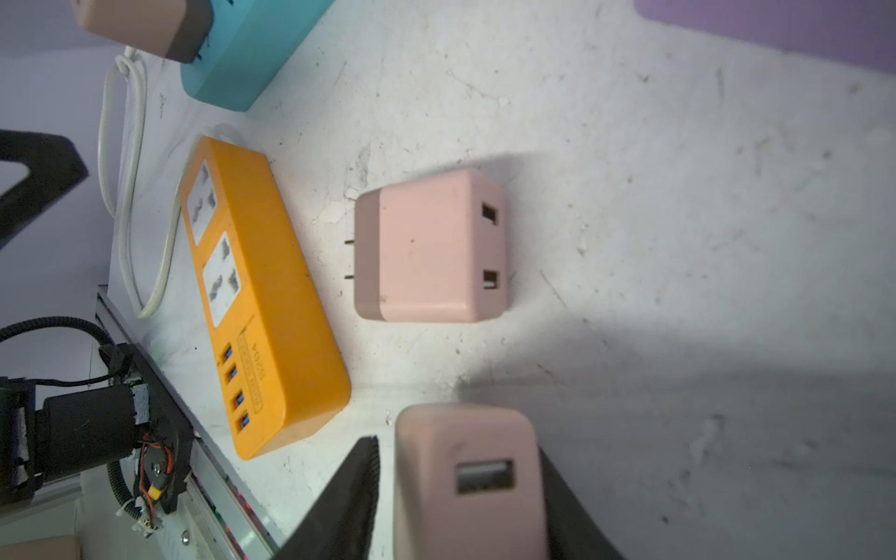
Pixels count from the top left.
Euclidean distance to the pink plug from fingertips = 0.032 m.
